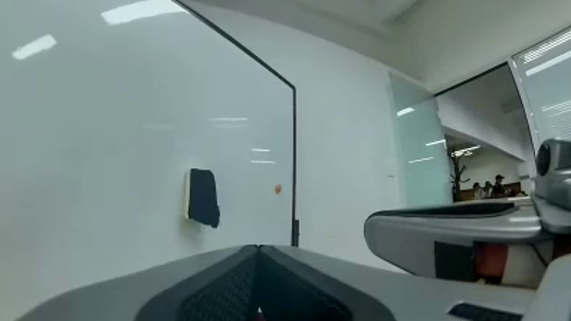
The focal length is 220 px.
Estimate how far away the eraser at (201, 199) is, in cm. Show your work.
True size ≈ 12.8 cm
Endpoints: (200, 168), (203, 224)
Apparent size = √((203 − 200)² + (224 − 168)²) = 56 px
Depth = focal length × true size ÷ apparent size = 220 × 12.8 ÷ 56 = 50.3 cm
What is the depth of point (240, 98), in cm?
68.3
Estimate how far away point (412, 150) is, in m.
1.929
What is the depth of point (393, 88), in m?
2.033
